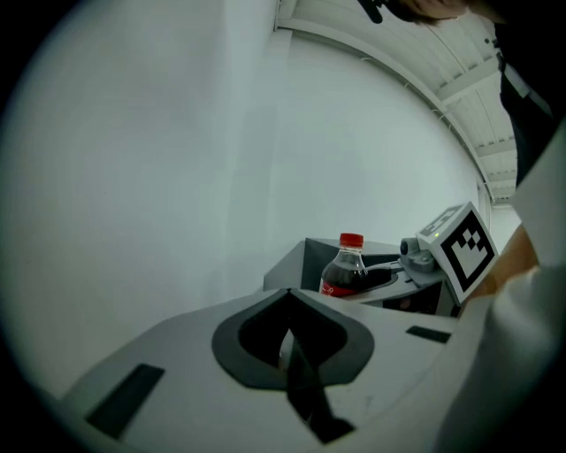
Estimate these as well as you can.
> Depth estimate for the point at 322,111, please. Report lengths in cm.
Roughly 58.8 centimeters from the viewpoint.
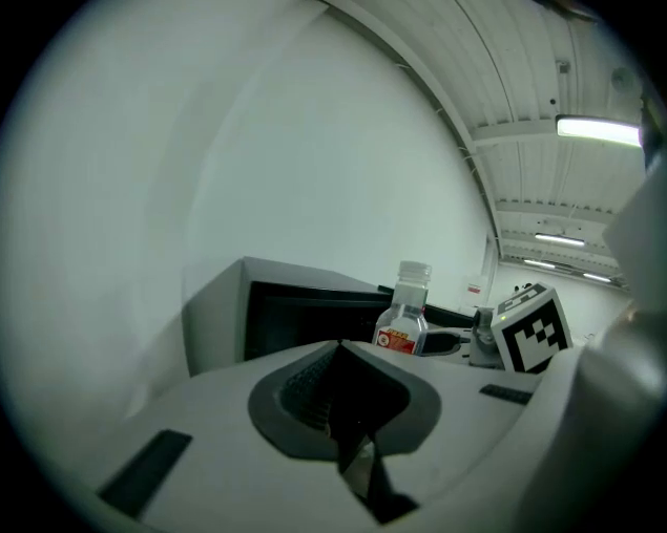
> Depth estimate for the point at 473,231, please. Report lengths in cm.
Roughly 171.4 centimeters from the viewpoint.
